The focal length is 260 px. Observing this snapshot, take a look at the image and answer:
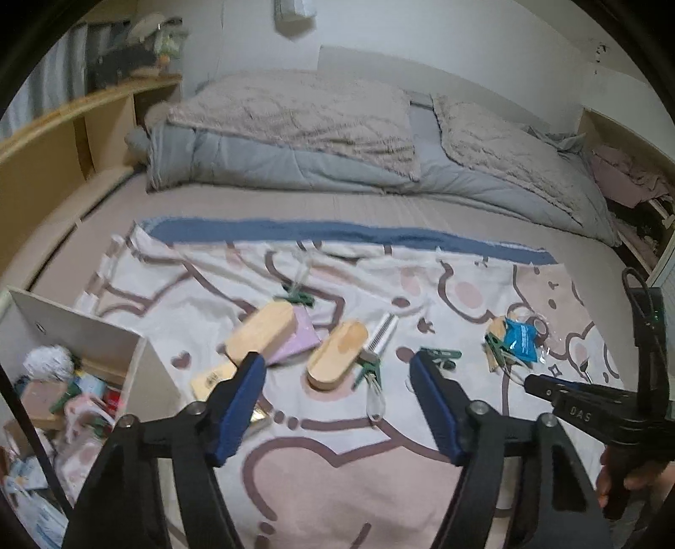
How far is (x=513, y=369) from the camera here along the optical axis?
0.949ft

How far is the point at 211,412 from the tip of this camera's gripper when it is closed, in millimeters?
71

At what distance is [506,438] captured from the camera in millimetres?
59

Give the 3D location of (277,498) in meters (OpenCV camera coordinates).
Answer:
(-0.052, 0.187, 0.172)

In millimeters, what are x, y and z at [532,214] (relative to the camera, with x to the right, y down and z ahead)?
(668, -254, 663)

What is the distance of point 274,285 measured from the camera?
1.149ft

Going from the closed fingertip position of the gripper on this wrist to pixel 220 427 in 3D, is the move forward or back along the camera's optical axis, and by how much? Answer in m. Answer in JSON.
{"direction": "back", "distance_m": 0.062}

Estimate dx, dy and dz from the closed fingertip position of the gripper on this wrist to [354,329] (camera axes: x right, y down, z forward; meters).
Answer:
(0.022, 0.011, 0.165)

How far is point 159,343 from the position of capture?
263 mm

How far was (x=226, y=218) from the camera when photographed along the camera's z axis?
1.562ft

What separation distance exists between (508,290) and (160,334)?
0.555m

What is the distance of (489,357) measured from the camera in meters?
0.301

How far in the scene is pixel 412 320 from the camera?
328 mm

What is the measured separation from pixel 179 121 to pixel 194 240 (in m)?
0.380

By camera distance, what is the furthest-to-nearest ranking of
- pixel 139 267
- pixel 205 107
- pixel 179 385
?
pixel 205 107
pixel 139 267
pixel 179 385

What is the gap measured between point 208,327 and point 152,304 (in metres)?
0.101

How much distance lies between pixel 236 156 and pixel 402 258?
0.463 meters

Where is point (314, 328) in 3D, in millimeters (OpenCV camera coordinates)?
(-24, 45, 293)

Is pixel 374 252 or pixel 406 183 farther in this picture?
pixel 406 183

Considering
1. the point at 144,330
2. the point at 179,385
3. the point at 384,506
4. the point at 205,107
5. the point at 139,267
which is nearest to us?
the point at 384,506

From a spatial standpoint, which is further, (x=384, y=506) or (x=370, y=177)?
(x=370, y=177)

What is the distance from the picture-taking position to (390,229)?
1.530 feet

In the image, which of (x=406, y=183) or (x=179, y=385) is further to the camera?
(x=406, y=183)

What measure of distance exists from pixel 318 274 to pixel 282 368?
0.144 metres

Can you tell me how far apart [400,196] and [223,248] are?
0.492m

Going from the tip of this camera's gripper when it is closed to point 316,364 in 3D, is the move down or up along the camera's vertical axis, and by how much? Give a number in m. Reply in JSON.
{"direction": "down", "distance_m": 0.043}

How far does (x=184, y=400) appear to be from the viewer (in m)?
0.224
